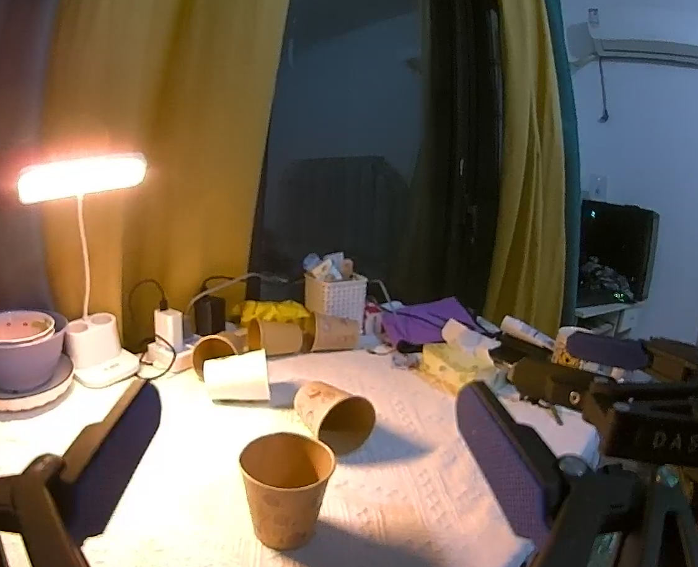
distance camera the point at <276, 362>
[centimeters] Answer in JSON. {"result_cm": 63.8}
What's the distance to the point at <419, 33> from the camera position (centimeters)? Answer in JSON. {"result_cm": 104.6}
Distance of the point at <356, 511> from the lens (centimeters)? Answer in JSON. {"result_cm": 32.0}
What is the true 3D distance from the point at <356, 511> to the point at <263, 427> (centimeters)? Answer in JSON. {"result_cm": 17.5}
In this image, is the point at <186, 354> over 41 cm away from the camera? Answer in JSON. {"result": true}
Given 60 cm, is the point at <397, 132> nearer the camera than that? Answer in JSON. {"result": false}
